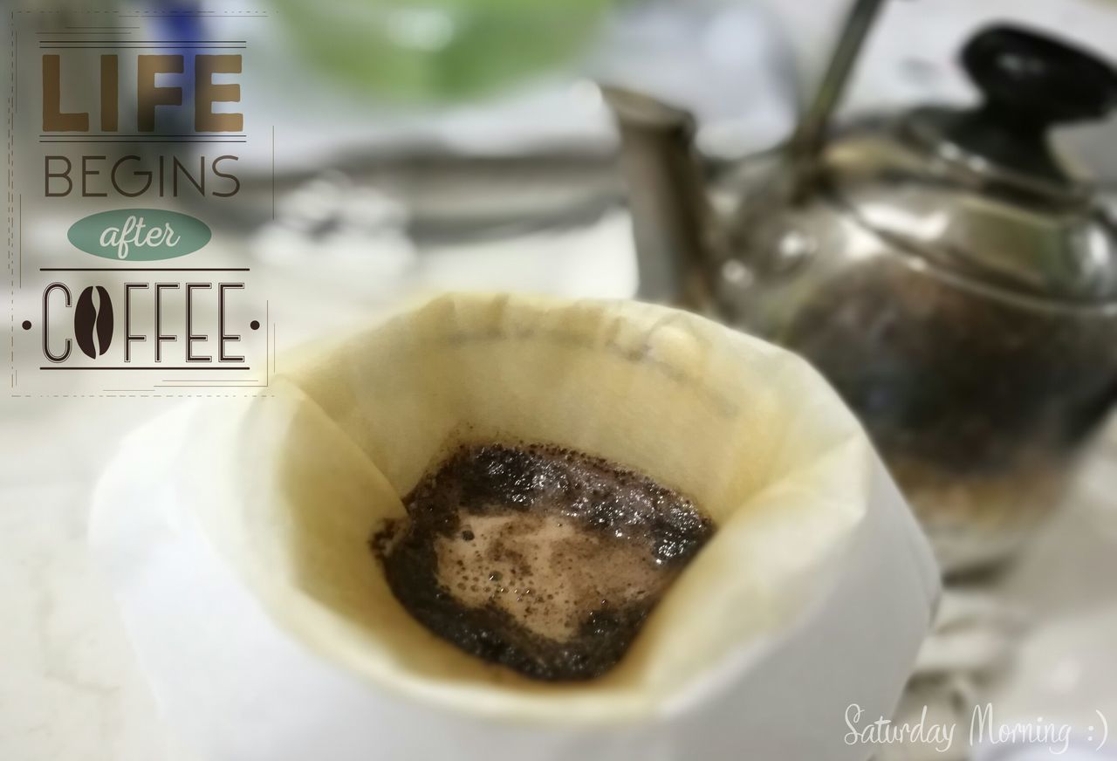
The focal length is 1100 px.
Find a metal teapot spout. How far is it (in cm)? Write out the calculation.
Location: (666, 199)
Edge pixels: (641, 94), (690, 309)
Apparent size = √((690 - 641)² + (309 - 94)²) = 221 px
Physical size ≈ 6.3 cm
Distance from the camera = focal length · physical size / apparent size = 1100 · 6.3 / 221 = 31.4 cm
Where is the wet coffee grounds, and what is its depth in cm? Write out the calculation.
Location: (537, 554)
Edge pixels: (375, 551), (694, 554)
Apparent size = √((694 - 375)² + (554 - 551)²) = 319 px
Physical size ≈ 5.3 cm
Distance from the camera = focal length · physical size / apparent size = 1100 · 5.3 / 319 = 18.3 cm
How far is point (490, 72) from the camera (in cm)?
43.0
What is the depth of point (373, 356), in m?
0.184
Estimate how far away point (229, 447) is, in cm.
16.6
